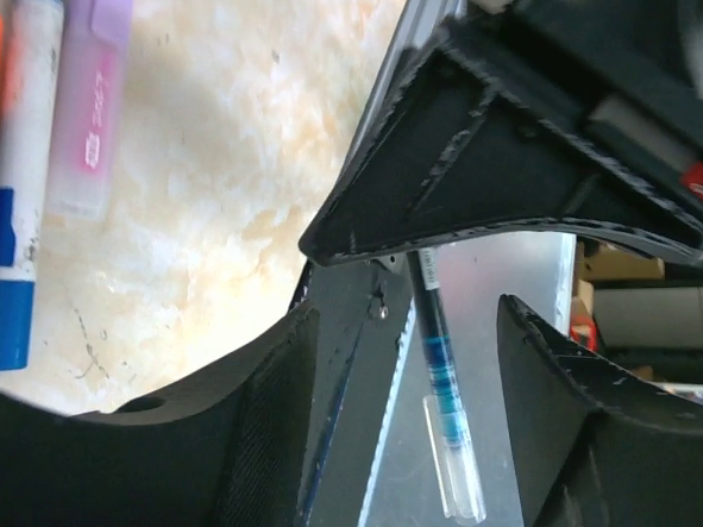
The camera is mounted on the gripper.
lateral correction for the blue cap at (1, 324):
Left
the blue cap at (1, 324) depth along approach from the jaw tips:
0.8 centimeters
